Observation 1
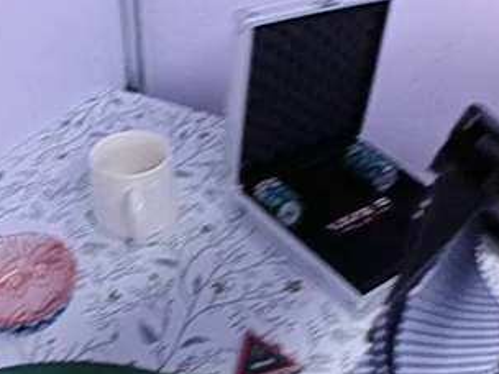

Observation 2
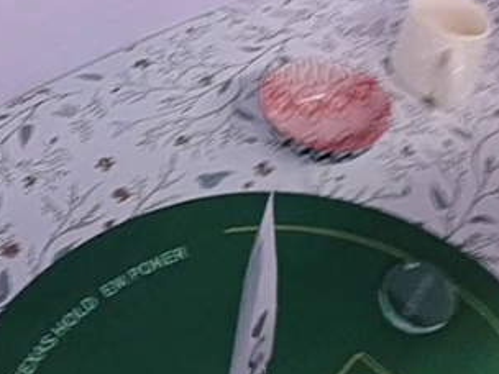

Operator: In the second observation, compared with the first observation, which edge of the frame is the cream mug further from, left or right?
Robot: left
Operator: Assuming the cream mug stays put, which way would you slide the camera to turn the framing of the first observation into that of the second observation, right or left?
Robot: left
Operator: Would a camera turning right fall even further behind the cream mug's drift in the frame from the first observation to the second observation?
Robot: no
